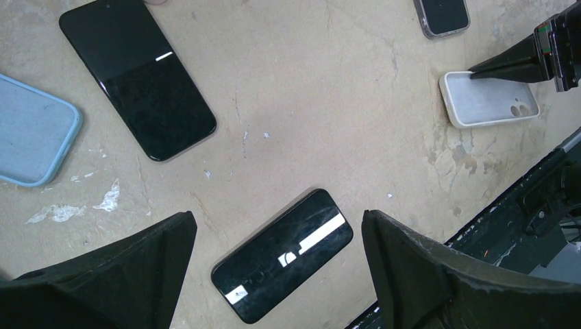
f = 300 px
In gripper-forward terms, how far away is the black phone @ (442, 14) from the tips in centimetres? Number only.

31.6

From the wrist camera, does the blue case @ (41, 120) show up left or right of the gripper?

left

Should the jaws be shifted right to match up with the black phone @ (442, 14)?

Yes

So how far away from us is the blue case in this picture in centimetres? Number only.

24.1

